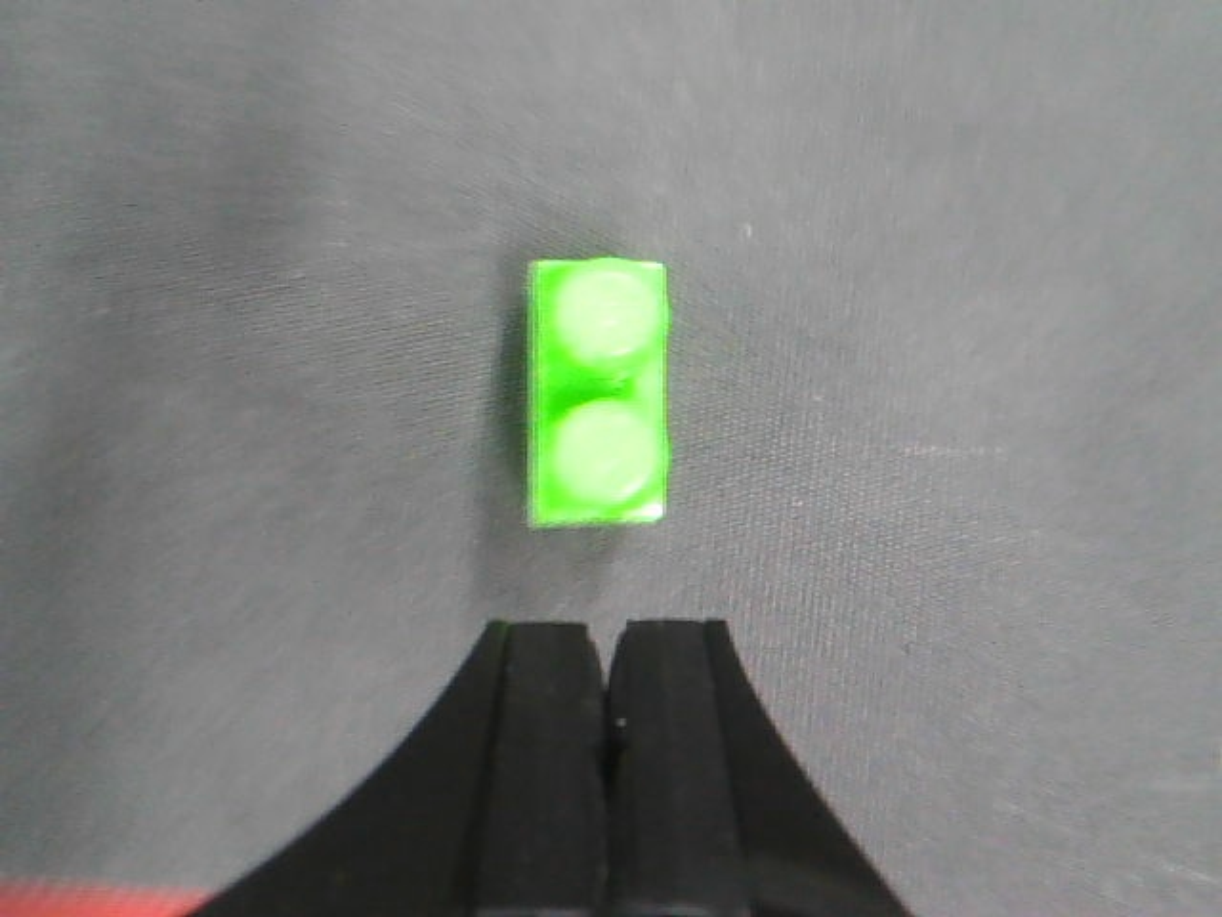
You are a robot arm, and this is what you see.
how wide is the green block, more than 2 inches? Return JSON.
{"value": false}

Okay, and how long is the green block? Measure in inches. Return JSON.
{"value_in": 2.4}

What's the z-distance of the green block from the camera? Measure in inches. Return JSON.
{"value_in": 8.8}

